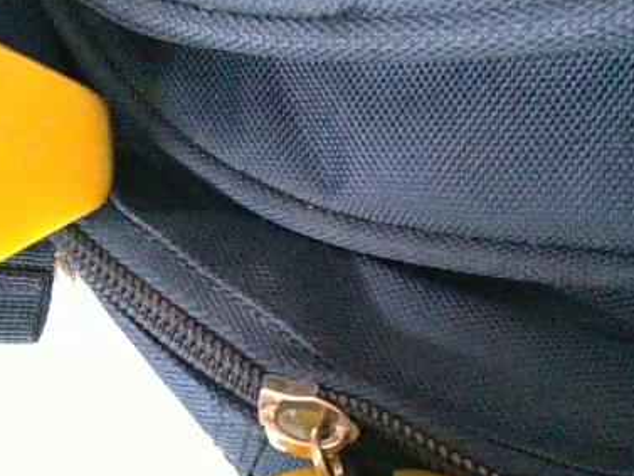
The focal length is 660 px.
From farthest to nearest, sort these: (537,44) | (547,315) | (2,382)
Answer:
1. (2,382)
2. (547,315)
3. (537,44)

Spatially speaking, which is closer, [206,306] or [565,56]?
[565,56]

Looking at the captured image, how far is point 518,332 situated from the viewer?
0.083 meters

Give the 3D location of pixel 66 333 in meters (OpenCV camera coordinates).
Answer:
(-0.064, 0.025, 0.171)

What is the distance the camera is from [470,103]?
0.069 m

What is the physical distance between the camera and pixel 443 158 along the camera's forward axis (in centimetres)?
7.3

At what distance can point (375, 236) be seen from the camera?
0.082 meters

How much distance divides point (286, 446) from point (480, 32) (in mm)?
56

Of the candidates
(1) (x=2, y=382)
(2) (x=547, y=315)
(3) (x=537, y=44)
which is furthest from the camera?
(1) (x=2, y=382)

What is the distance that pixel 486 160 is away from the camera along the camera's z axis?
0.071m

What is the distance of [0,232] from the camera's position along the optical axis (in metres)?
0.075

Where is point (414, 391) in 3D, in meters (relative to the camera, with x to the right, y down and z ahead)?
(0.012, 0.019, 0.083)

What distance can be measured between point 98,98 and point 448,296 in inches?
2.10

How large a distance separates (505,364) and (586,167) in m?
0.029

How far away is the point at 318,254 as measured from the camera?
9.2 cm

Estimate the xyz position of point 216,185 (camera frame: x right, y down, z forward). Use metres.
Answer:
(-0.014, -0.007, 0.092)

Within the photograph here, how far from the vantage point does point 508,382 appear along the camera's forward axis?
0.081m

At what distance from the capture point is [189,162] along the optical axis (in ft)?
0.302

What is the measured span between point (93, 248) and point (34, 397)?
0.326 ft

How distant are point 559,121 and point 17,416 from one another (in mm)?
167

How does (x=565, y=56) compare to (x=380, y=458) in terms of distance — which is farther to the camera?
(x=380, y=458)

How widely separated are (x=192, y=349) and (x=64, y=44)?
0.166ft
